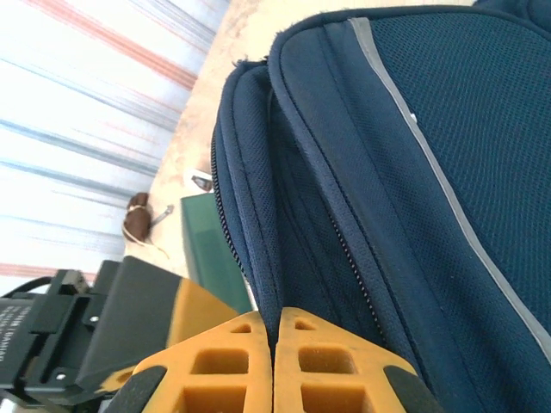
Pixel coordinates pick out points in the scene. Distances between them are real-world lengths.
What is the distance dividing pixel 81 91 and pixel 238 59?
12.33 inches

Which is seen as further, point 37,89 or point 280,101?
point 37,89

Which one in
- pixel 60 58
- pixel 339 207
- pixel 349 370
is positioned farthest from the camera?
pixel 60 58

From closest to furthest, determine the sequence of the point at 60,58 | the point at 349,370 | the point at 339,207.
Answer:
the point at 349,370 < the point at 339,207 < the point at 60,58

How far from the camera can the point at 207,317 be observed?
0.169 metres

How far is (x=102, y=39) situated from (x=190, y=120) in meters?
0.216

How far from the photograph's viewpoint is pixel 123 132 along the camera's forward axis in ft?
2.379

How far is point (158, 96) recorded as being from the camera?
0.734 m

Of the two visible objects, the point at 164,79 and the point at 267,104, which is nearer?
the point at 267,104

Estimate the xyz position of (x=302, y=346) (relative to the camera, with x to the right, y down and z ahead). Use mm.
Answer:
(6, 30, 71)

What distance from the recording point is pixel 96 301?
6.66 inches

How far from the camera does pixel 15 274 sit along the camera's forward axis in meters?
0.722

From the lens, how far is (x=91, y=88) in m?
0.657

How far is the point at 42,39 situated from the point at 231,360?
28.32 inches

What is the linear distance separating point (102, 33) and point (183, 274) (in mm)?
472

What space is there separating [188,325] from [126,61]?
66.5 centimetres

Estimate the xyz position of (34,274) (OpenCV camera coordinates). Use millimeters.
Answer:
(-528, 154, 744)

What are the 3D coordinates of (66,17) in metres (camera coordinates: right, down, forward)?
(-0.363, -0.328, 0.590)

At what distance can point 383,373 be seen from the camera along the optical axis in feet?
0.199

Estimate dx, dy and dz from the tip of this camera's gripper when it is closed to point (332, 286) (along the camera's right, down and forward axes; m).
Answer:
(0.019, -0.007, 0.019)

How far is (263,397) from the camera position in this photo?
0.055m

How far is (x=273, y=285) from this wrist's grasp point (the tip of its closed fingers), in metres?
0.015

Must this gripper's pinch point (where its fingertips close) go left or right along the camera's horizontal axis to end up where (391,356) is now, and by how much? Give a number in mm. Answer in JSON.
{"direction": "right", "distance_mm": 23}

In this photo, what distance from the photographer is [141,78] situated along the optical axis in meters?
0.701

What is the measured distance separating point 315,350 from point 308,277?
0.144 feet

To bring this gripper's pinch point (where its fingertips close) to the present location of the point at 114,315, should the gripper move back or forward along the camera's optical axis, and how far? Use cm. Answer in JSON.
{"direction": "forward", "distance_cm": 6.2}

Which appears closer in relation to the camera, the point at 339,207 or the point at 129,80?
the point at 339,207
